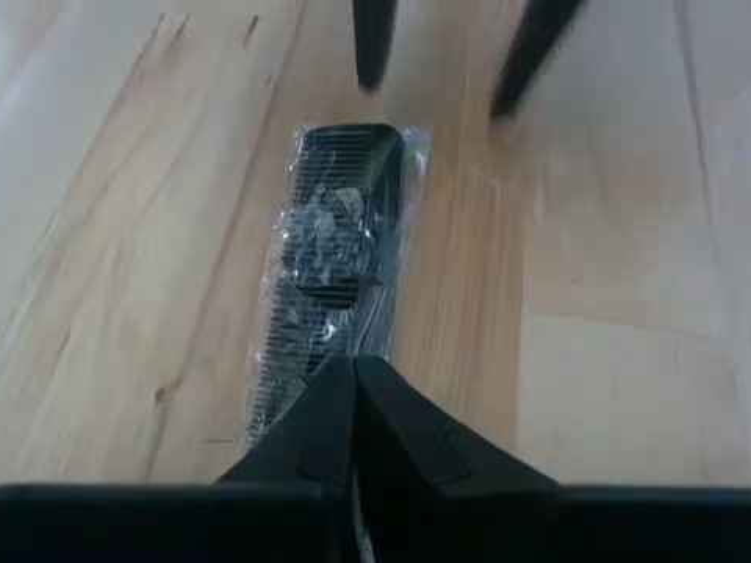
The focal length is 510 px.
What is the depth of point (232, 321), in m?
0.12
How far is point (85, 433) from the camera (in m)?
0.11
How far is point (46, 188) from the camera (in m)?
0.14
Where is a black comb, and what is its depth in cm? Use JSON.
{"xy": [334, 283], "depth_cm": 11.7}
